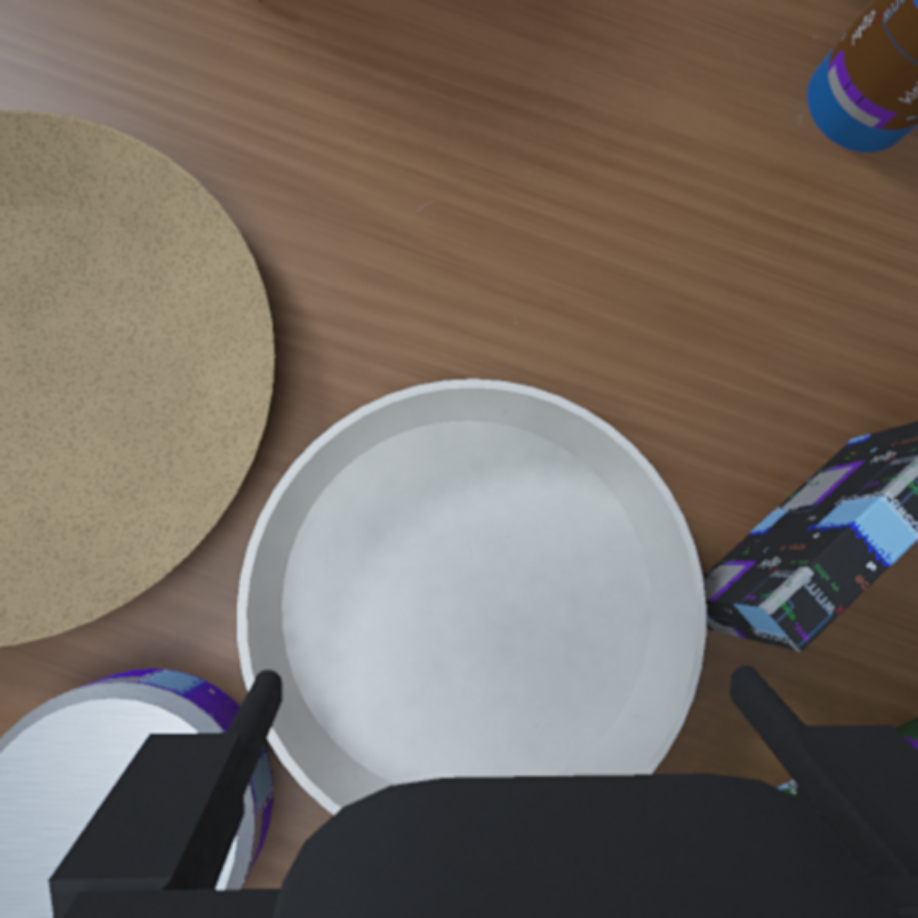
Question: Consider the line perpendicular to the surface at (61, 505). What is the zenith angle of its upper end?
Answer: roughly 0°

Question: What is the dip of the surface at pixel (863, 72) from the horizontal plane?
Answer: roughly 90°

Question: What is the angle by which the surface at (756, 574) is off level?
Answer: roughly 90°

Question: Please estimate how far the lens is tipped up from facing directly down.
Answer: roughly 9°

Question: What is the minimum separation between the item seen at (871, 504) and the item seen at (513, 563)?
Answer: roughly 0.5 cm

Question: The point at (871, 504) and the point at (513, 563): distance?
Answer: roughly 11.3 cm

